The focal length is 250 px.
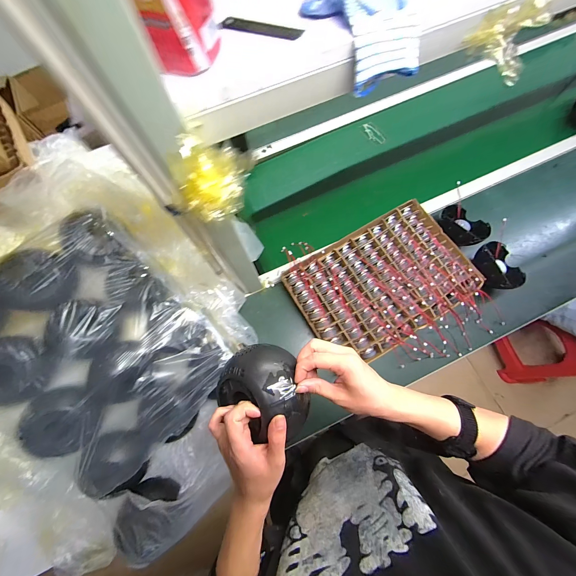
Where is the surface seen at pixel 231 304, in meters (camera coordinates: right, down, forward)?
(-0.135, 0.038, 0.584)

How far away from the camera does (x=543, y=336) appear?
1.23m

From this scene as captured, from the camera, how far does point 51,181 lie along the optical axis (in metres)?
0.55

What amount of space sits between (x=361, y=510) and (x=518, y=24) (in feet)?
2.17

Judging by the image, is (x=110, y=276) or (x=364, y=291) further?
(x=364, y=291)

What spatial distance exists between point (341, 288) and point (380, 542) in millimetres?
486

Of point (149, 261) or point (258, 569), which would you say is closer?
point (258, 569)

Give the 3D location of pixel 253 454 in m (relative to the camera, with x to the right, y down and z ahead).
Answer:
(-0.039, 0.186, 0.275)

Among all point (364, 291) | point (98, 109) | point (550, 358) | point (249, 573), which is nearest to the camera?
point (98, 109)

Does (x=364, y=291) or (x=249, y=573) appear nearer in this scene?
(x=249, y=573)

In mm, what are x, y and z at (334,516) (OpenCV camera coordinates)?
(58, 283, 304)

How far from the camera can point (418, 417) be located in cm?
29.3

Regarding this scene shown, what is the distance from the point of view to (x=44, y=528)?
0.54m

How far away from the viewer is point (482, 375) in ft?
4.23

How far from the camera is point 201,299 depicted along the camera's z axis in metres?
0.58

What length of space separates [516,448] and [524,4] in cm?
54.9

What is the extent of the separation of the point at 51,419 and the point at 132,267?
0.32m

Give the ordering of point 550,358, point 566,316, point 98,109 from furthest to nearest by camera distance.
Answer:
point 550,358, point 566,316, point 98,109

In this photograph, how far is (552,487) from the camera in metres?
0.25

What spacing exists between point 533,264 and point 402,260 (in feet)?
1.31

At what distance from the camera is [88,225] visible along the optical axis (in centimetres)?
52.6

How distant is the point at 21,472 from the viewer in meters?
0.44

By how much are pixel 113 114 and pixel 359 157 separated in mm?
829
